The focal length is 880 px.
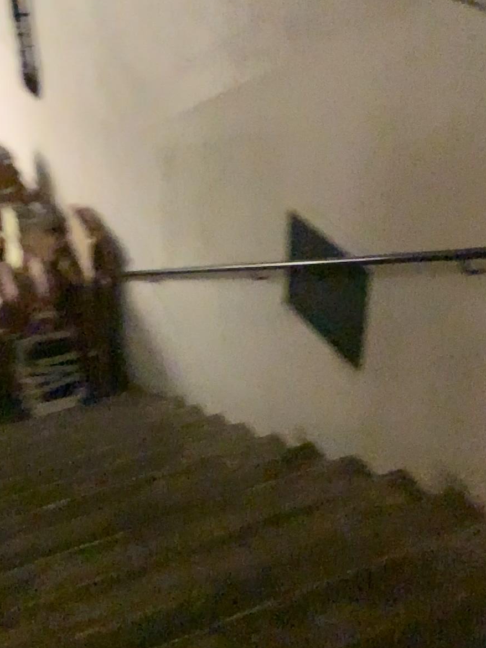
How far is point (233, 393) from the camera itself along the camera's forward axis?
436 centimetres

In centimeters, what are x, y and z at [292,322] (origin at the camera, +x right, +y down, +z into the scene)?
(21, -1, 371)

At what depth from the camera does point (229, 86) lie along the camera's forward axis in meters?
3.58

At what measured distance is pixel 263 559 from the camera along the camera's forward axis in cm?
284

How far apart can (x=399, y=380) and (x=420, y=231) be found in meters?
0.59

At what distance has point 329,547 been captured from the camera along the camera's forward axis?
9.32ft

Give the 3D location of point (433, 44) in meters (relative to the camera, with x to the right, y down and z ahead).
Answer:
(0.54, -0.79, 2.47)

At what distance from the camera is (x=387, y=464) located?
329cm

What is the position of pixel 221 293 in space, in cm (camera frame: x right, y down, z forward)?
(-10, -15, 424)

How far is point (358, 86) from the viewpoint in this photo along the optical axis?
111 inches

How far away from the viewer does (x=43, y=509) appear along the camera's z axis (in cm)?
388

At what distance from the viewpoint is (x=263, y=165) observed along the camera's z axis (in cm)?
353

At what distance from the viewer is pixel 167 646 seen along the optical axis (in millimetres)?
2344

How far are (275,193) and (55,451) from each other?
2.10 metres
